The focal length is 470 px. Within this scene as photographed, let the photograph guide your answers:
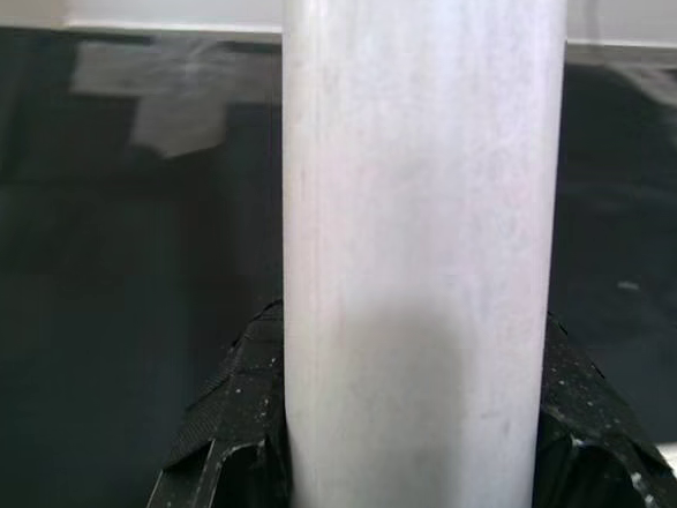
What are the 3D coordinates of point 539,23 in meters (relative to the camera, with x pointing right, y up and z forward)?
(0.024, 0.027, 0.055)

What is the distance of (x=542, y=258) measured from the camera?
0.198 ft

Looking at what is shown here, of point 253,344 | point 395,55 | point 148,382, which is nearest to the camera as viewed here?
point 395,55

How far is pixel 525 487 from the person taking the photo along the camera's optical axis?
63mm

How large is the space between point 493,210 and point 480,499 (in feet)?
0.119

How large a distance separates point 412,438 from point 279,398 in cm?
2.0

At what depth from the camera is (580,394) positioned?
0.065 meters

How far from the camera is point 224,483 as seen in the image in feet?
0.184

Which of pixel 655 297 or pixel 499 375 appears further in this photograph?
pixel 655 297

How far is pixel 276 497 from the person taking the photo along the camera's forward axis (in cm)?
6.2

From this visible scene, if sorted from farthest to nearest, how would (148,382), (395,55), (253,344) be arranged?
(148,382)
(253,344)
(395,55)

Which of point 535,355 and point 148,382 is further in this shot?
point 148,382

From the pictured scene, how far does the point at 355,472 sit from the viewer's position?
59 millimetres

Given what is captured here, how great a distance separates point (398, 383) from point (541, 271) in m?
0.024

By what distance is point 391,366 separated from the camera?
56 millimetres

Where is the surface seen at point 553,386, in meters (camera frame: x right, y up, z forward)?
(0.031, -0.019, 0.067)

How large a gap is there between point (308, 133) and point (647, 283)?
31.7 centimetres

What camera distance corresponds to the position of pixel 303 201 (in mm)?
60

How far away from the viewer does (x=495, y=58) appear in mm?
54

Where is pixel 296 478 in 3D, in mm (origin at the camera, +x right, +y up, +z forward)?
(-6, -30, 63)

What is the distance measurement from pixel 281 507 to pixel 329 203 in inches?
1.63

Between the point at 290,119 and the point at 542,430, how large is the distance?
0.176 feet
